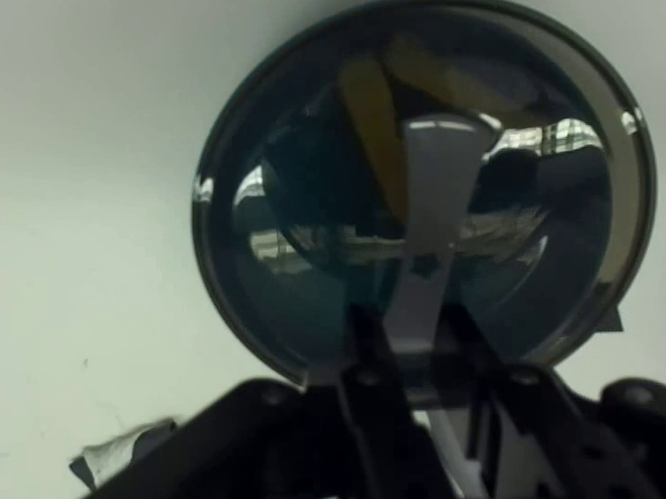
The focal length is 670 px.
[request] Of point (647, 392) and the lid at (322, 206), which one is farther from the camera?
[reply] lid at (322, 206)
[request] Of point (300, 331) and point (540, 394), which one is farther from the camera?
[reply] point (300, 331)
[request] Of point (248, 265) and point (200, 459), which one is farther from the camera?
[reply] point (248, 265)
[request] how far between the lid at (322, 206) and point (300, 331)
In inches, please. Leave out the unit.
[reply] 1.5
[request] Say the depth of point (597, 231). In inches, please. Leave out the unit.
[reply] 7.5
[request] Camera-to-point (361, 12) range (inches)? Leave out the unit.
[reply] 7.2
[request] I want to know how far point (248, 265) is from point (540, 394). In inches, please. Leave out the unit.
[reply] 3.9
